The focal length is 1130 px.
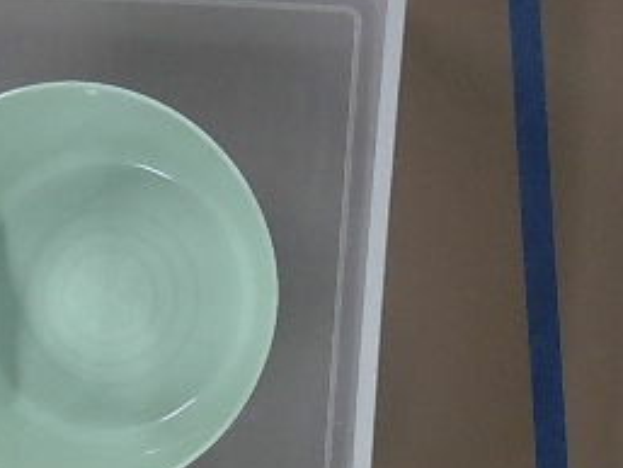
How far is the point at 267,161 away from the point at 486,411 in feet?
0.350

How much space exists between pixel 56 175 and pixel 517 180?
14.9 centimetres

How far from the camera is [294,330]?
14.28 inches

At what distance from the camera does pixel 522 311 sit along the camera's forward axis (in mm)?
357

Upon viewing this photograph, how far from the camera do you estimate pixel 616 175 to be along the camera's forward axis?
35.8 centimetres

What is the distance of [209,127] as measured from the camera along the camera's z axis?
371 millimetres

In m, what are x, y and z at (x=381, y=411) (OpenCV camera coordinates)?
(0.023, 0.057, 0.358)

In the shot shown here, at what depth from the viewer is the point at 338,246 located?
36.4cm

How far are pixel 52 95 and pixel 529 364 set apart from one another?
0.166 m

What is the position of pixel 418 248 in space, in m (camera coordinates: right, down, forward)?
(0.034, 0.005, 0.362)

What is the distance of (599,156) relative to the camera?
359mm

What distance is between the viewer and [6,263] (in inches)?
14.67

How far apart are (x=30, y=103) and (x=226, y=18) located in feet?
0.247

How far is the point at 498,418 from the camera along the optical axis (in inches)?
13.94

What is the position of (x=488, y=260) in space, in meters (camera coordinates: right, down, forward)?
(0.056, 0.009, 0.359)

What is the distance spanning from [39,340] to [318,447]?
0.098 m

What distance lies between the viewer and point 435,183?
363 millimetres

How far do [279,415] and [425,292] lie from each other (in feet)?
0.202
